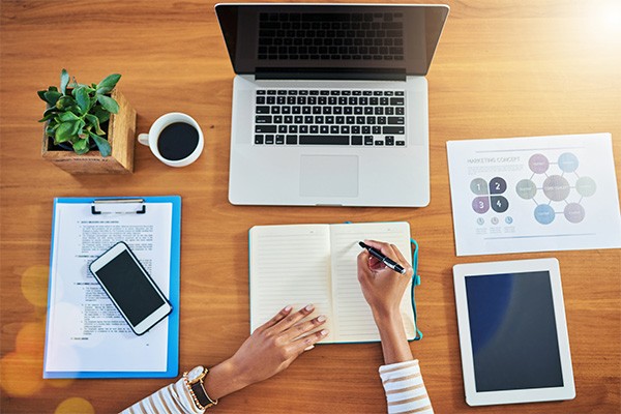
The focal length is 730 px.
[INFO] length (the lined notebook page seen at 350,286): 0.21 metres.
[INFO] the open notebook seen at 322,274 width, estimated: 0.28 metres.
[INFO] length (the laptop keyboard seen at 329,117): 0.27 metres.
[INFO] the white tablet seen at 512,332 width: 0.19 metres.
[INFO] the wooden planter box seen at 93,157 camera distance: 1.21 metres.
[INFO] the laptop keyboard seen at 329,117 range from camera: 1.30 metres.
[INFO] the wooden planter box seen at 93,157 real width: 0.14 metres.
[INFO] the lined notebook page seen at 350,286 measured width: 0.13 metres.
